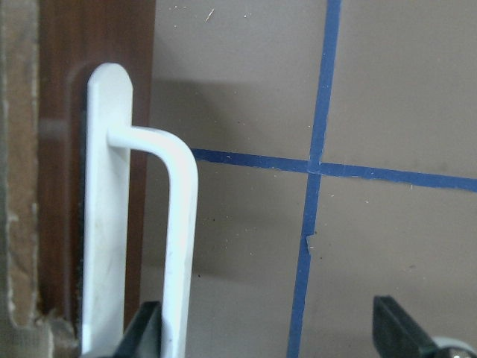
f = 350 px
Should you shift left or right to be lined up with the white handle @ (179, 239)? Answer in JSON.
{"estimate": "left"}
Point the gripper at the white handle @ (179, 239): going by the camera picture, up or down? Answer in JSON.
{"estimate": "up"}
